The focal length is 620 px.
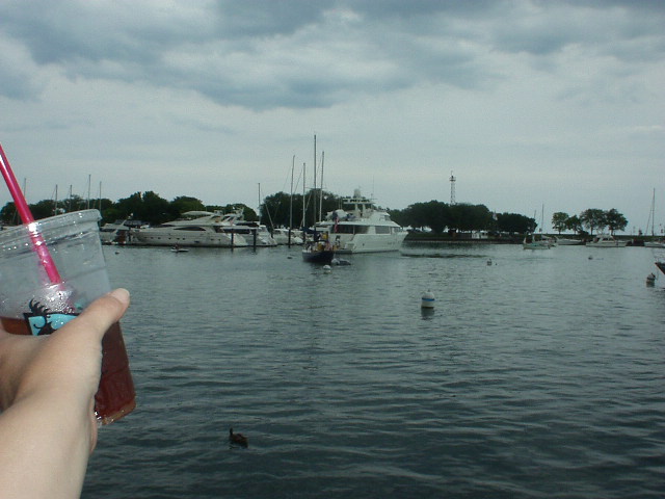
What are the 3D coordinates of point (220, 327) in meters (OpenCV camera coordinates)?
(-2.85, 2.00, 15.82)

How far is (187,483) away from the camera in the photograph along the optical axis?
632 cm

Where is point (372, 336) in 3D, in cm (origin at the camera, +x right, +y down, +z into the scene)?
(96, 208, 1487)

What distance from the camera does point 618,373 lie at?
11273mm

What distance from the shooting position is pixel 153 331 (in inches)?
598

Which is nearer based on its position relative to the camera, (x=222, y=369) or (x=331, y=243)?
(x=222, y=369)

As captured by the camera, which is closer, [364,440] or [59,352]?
[59,352]

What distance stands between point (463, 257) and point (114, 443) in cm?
6204

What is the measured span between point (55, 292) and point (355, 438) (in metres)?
6.26

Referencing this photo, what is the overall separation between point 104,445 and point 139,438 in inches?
16.0

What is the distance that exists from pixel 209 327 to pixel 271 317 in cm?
256

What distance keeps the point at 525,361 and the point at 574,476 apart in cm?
582

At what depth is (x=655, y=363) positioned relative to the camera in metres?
12.3

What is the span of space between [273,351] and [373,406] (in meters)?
4.35

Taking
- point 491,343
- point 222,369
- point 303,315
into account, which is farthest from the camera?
point 303,315

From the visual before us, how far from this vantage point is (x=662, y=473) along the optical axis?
672 cm

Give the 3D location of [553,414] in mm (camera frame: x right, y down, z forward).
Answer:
(3084, 2300, 8664)

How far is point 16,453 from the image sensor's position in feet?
3.33

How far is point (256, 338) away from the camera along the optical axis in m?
14.4

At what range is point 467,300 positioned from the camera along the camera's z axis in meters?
23.5

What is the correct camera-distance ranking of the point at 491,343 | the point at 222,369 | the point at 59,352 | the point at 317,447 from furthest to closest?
the point at 491,343
the point at 222,369
the point at 317,447
the point at 59,352

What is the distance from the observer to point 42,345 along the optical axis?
1.33 m

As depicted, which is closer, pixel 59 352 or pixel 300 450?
pixel 59 352
